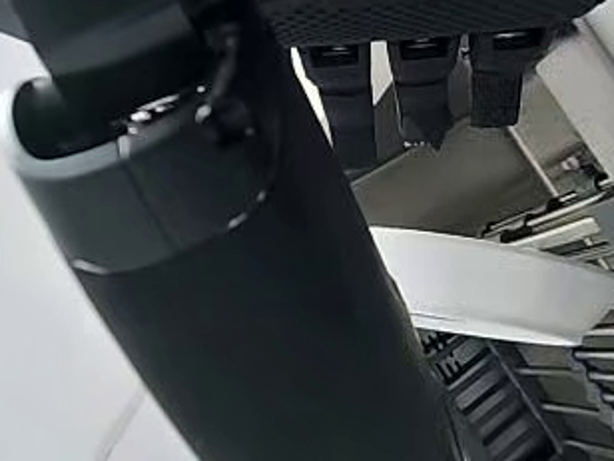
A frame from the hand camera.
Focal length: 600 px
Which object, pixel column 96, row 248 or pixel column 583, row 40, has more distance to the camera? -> pixel column 583, row 40
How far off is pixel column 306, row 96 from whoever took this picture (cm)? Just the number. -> 6.2
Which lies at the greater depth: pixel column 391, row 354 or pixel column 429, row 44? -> pixel column 429, row 44
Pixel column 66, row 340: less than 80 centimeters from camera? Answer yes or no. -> yes
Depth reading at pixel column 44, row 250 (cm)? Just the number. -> 53.0
